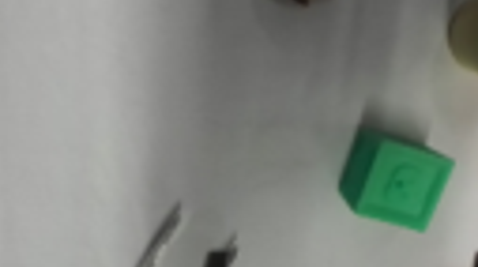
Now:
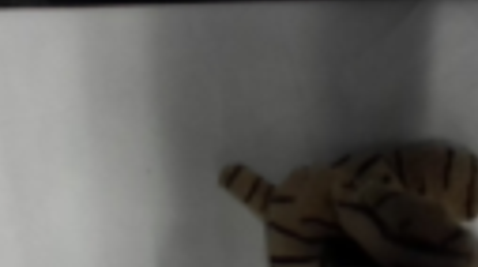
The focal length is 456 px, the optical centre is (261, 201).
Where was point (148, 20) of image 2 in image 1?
out of view
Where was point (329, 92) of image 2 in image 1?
out of view
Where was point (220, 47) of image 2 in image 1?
out of view
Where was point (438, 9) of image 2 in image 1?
out of view
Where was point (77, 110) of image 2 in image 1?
out of view
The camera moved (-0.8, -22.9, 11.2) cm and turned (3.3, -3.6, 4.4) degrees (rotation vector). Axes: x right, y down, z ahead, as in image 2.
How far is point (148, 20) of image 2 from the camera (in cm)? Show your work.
Same point in image 1: out of view, so can't triangulate
Depth: about 17.2 cm
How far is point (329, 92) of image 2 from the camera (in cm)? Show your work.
Same point in image 1: out of view, so can't triangulate
Depth: about 18.1 cm
